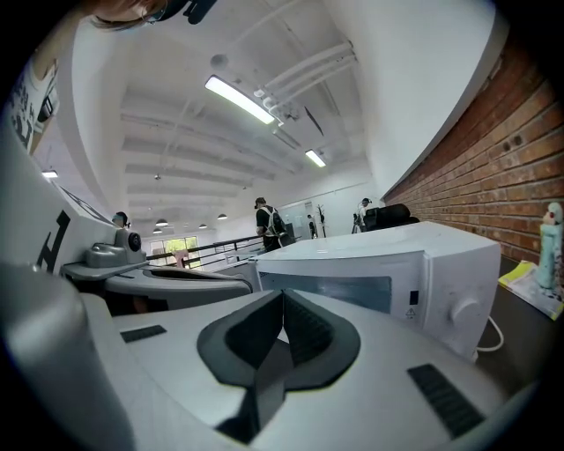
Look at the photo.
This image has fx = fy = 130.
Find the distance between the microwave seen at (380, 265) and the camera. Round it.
The camera is 16 cm from the microwave seen at (380, 265).

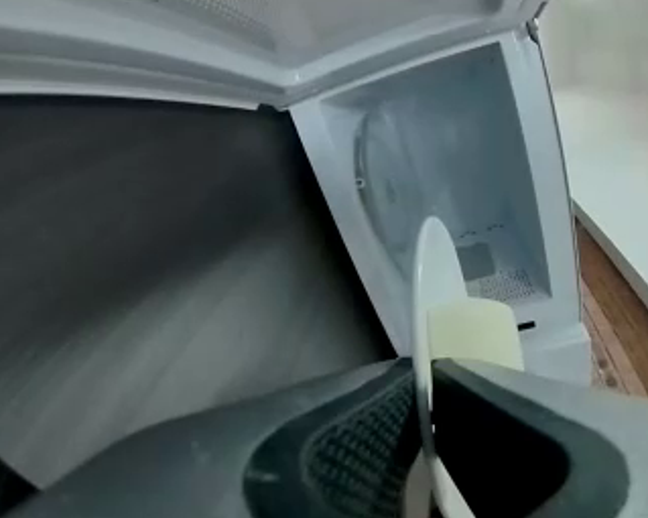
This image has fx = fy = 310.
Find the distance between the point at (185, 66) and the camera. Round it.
The camera is 15 cm from the point at (185, 66).

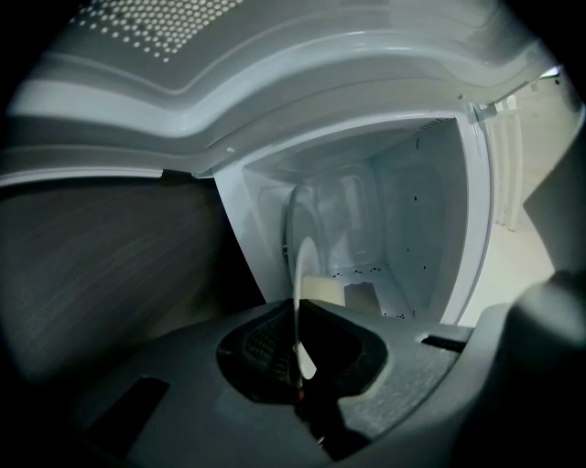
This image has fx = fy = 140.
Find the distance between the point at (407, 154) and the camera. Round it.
The camera is 14 cm from the point at (407, 154).

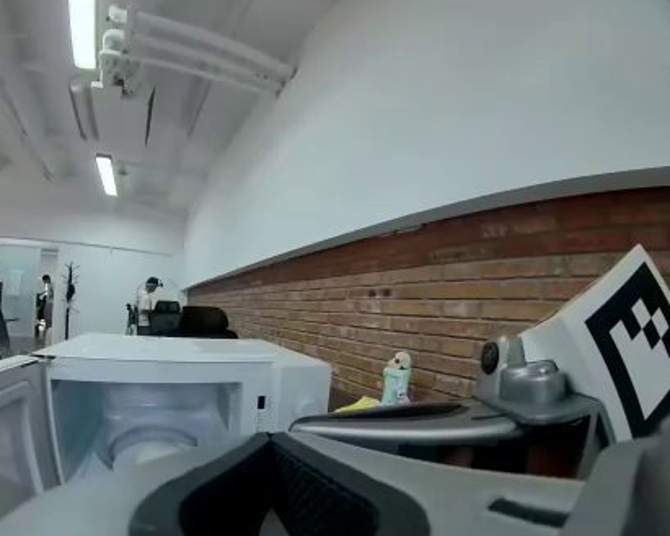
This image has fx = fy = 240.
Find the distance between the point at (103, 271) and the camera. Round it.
The camera is 311 cm from the point at (103, 271).

